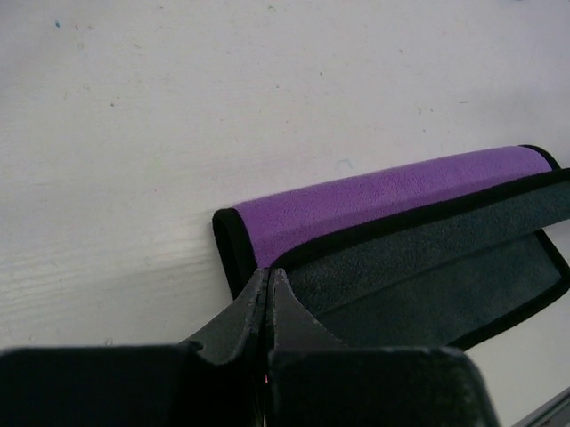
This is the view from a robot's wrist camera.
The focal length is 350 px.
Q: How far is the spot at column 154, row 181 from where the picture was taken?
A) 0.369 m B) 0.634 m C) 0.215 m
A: C
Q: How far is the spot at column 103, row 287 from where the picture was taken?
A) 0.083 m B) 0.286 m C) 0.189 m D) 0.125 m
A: C
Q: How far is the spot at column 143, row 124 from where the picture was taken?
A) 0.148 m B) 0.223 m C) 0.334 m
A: B
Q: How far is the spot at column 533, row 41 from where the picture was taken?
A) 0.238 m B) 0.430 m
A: B
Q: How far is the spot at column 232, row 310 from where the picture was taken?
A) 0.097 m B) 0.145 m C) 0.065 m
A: A
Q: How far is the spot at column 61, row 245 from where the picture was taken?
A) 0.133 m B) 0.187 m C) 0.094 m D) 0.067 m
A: B
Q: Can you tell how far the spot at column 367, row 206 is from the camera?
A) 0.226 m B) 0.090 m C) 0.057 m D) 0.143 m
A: A
